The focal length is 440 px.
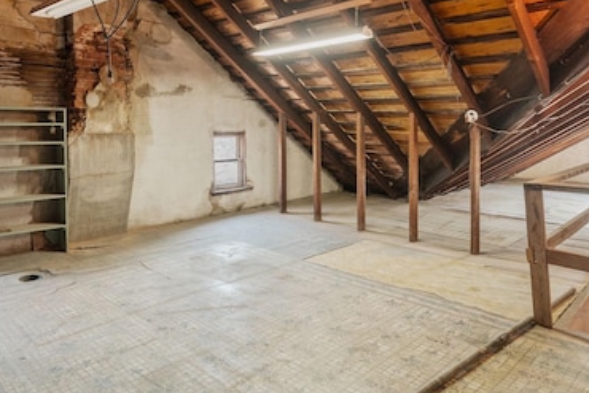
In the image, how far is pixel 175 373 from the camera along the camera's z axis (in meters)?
2.50

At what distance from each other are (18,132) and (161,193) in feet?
6.39

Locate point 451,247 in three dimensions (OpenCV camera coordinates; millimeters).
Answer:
(1679, 529, 5110)

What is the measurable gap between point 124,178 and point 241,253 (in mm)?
1874

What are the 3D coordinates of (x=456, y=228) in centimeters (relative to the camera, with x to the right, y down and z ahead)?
(204, 38, 599)

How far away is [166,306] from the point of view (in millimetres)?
3346

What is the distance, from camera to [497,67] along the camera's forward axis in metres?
4.27

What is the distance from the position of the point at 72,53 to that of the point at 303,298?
3.62m

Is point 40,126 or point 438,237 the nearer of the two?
point 40,126

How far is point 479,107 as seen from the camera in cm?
471

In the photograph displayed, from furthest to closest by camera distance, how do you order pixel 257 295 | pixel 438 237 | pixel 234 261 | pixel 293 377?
pixel 438 237, pixel 234 261, pixel 257 295, pixel 293 377

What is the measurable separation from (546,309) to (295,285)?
178 cm

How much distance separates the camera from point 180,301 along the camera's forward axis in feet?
11.3

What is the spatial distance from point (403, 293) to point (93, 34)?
4.22 meters

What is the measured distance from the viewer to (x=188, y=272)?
13.4ft

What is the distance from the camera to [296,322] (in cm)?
317

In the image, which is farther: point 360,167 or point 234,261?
point 360,167

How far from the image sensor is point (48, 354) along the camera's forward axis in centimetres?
262

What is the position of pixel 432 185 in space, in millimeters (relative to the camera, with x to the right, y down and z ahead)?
(1974, -197, 6710)

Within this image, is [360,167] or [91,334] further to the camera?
[360,167]

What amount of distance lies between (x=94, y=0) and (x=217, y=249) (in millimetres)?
2824

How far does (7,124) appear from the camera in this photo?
3.74m

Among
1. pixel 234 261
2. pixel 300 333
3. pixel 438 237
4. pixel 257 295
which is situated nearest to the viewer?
pixel 300 333
